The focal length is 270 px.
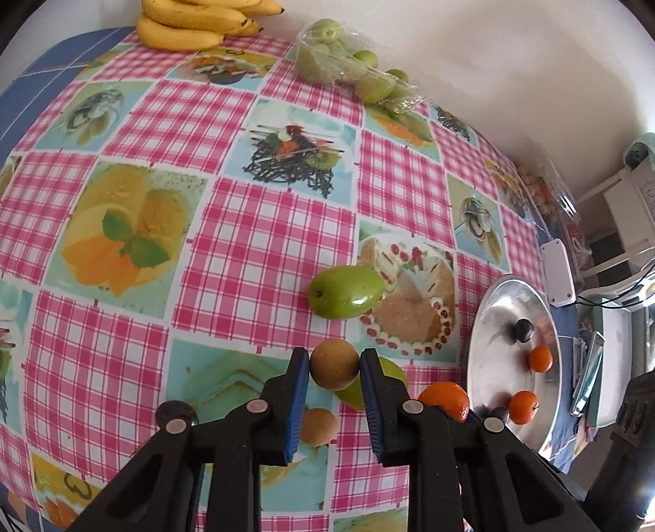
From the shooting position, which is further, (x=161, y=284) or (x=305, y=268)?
(x=305, y=268)

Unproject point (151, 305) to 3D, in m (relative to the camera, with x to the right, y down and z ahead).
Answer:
(-0.117, 0.024, 0.150)

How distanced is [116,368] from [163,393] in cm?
3.7

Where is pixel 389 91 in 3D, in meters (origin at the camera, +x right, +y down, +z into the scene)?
(0.076, -0.224, 0.284)

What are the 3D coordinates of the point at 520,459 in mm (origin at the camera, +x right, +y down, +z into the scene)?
(52, 51, 44)

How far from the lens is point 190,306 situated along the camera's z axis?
160 millimetres

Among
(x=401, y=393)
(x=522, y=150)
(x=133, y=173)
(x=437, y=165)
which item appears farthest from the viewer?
(x=522, y=150)

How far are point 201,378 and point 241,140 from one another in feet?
0.660

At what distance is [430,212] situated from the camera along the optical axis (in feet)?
0.917

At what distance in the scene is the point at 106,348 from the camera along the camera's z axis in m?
0.127

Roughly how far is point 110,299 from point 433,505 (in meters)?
0.201

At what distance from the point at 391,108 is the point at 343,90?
6.7cm

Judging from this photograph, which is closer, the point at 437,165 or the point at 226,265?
the point at 226,265

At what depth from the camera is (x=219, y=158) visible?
206 mm

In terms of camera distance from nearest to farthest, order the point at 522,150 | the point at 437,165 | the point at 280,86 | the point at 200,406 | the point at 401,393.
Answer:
the point at 401,393 → the point at 200,406 → the point at 280,86 → the point at 437,165 → the point at 522,150

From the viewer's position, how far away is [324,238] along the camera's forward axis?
0.706 feet

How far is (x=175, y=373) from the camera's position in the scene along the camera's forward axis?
141mm

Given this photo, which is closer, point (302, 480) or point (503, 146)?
point (302, 480)

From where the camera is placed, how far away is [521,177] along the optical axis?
44.6 cm

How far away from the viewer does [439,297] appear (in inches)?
9.52

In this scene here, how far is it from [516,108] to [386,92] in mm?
325

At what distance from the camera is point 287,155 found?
23.2 cm

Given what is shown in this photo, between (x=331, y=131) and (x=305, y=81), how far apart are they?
0.104m
